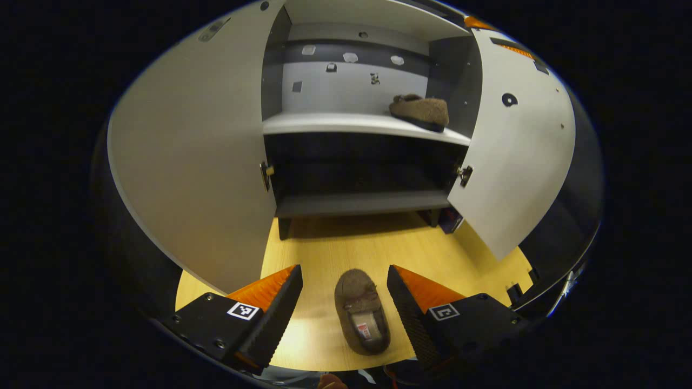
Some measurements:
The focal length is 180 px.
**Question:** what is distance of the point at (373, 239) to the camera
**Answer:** about 43.8 centimetres

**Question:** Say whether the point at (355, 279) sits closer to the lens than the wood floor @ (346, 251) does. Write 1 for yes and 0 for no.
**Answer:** 1

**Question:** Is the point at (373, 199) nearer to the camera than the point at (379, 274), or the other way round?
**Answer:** the point at (379, 274)

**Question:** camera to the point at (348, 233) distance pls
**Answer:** about 45.0 centimetres

